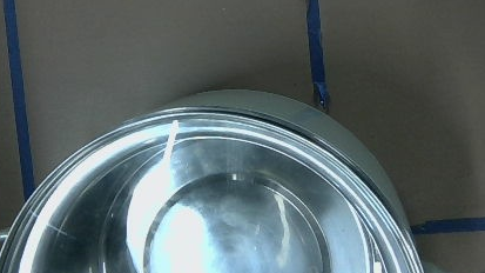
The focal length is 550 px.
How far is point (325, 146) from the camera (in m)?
0.290
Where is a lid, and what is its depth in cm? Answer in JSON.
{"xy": [215, 201], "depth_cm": 39.1}
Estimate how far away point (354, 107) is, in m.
0.415
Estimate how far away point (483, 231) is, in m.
0.408
